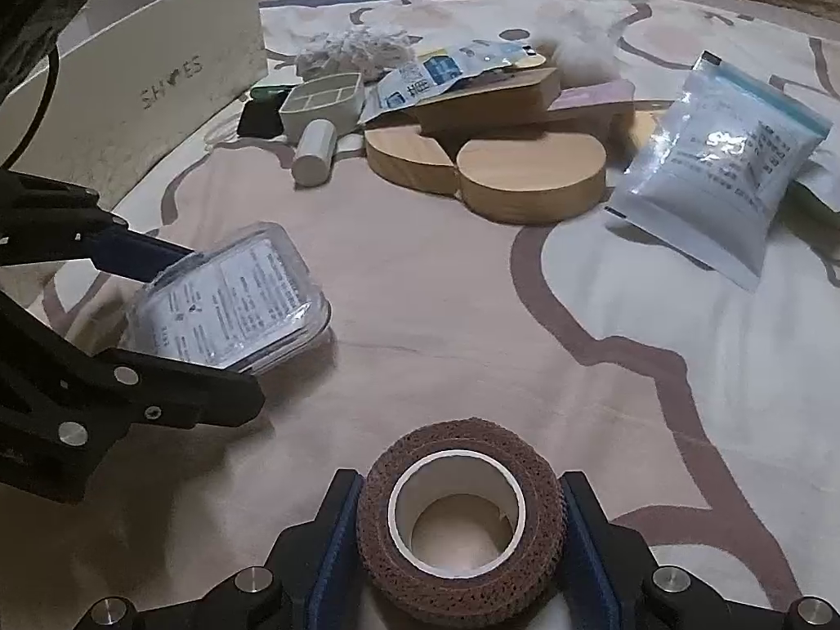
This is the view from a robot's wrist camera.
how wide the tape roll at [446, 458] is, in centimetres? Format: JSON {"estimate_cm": 4.3}
